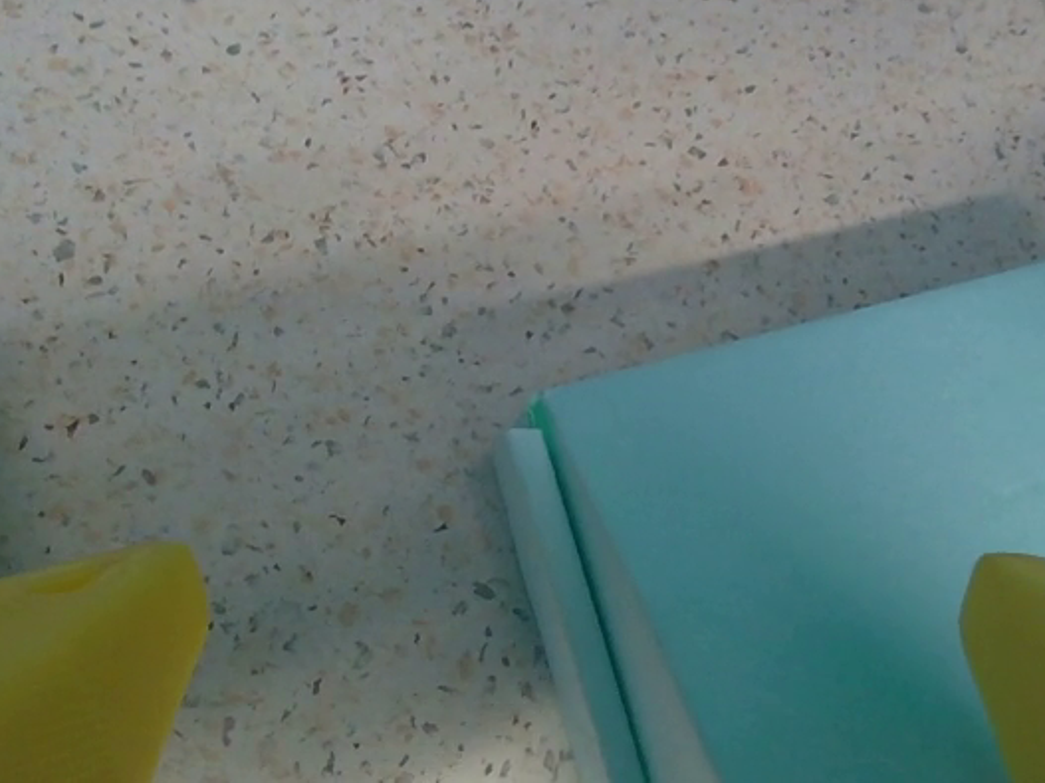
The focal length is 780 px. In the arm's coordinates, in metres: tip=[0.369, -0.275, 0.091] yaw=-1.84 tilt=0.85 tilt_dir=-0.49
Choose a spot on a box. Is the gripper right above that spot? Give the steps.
Box: pixel (869, 506)
Where the gripper would land: (496, 589)
Gap right in the picture: about 0.055 m
Gap up in the picture: about 0.014 m
Picture right, in the arm's axes = (cos(yaw), sin(yaw)) = (cos(-1.84), sin(-1.84)) = (-0.266, -0.964)
Picture up, in the arm's axes = (-sin(yaw), cos(yaw)) = (0.964, -0.266)
Move = gap right * picture right + gap up * picture up = 0.055 * (-0.266, -0.964) + 0.014 * (0.964, -0.266) = (-0.001, -0.057) m
Goal = tip + move = (0.369, -0.275) + (-0.001, -0.057) = (0.368, -0.332) m
Length of the move = sqrt((-0.001)^2 + (-0.057)^2) = 0.057 m
Lined up (within 0.02 m)? 0.057 >= 0.02, so no
